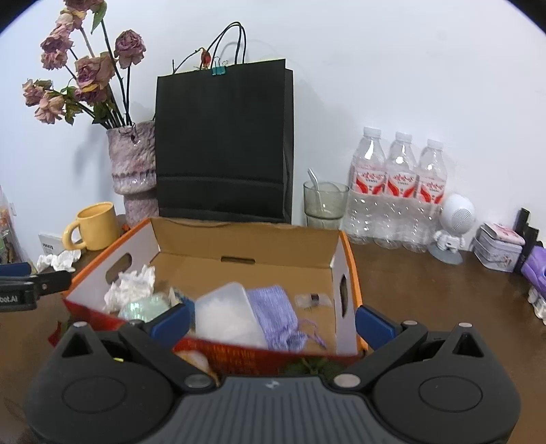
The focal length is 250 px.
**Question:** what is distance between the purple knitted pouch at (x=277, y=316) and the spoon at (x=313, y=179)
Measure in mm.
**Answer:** About 306 mm

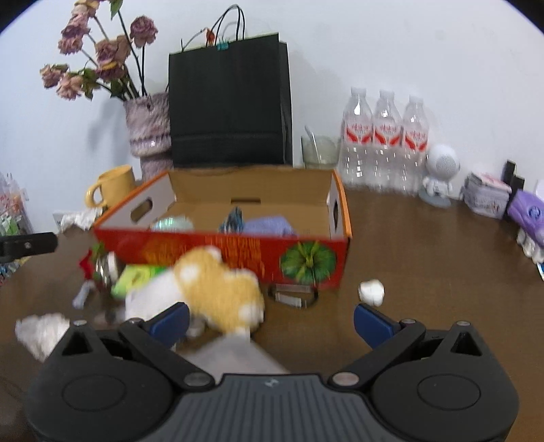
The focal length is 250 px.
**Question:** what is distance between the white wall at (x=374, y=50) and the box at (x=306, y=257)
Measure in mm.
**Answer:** About 482 mm

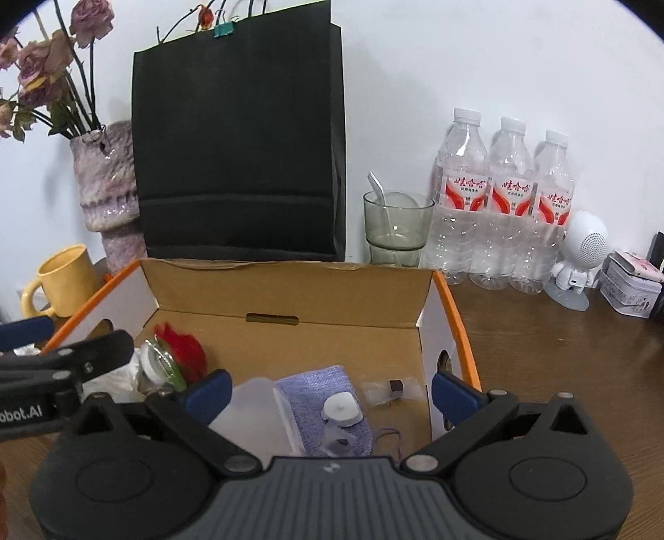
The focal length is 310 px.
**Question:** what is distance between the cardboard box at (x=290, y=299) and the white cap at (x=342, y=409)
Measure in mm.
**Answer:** About 130 mm

